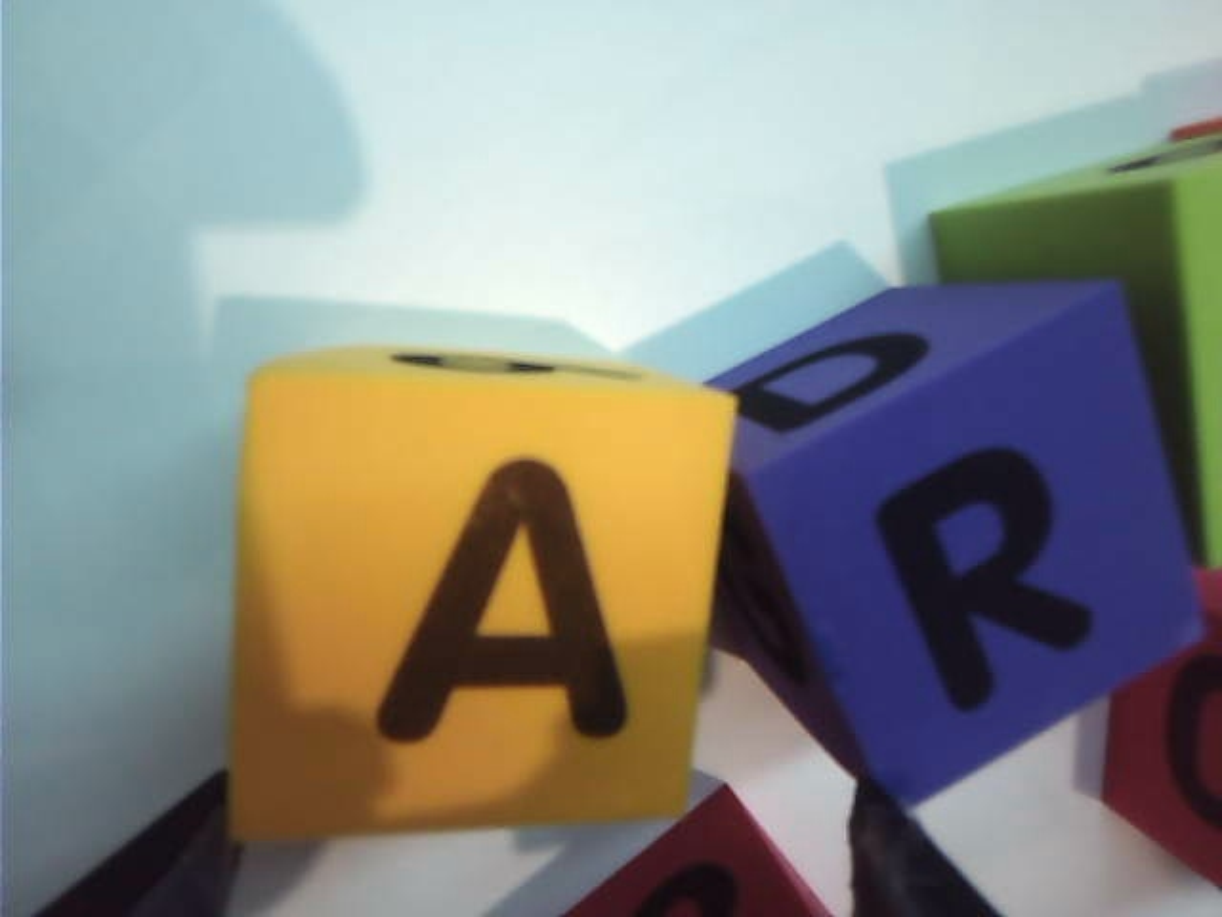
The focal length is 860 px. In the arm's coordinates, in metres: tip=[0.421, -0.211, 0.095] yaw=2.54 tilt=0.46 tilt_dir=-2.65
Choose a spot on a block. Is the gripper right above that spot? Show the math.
Block: pixel (480, 602)
Where the gripper would land: (540, 799)
Gap right in the image ≈ -0.007 m
Gap up in the image ≈ 0.024 m
Image right, in the arm's axes = (cos(yaw), sin(yaw)) = (cos(2.54), sin(2.54)) = (-0.824, 0.566)
Image up, in the arm's axes = (-sin(yaw), cos(yaw)) = (-0.566, -0.824)
Move = gap right × image right + gap up × image up = -0.007 × (-0.824, 0.566) + 0.024 × (-0.566, -0.824) = (-0.008, -0.024) m
New position = tip + move = (0.421, -0.211) + (-0.008, -0.024) = (0.413, -0.235) m
Length of the move = √((-0.008)² + (-0.024)²) = 0.025 m
Lined up (within 0.02 m)? 0.025 ≥ 0.02, so no
